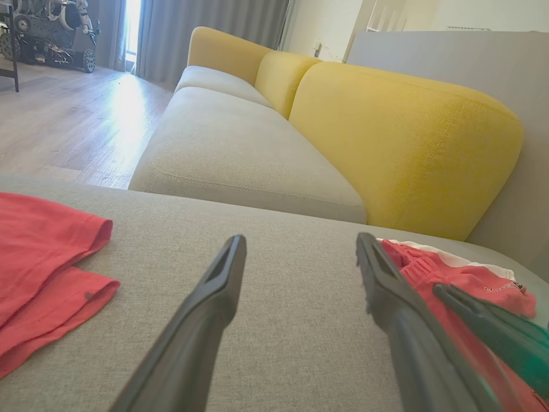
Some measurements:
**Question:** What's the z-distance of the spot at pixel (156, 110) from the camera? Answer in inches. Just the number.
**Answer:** 88

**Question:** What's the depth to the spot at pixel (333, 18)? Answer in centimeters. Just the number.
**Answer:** 199

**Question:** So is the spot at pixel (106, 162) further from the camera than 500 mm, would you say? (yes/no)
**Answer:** yes

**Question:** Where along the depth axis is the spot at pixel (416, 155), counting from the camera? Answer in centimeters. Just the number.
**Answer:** 65

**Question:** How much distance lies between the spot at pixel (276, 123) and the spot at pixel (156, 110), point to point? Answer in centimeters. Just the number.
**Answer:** 146

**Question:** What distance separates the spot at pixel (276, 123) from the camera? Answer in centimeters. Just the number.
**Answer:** 117

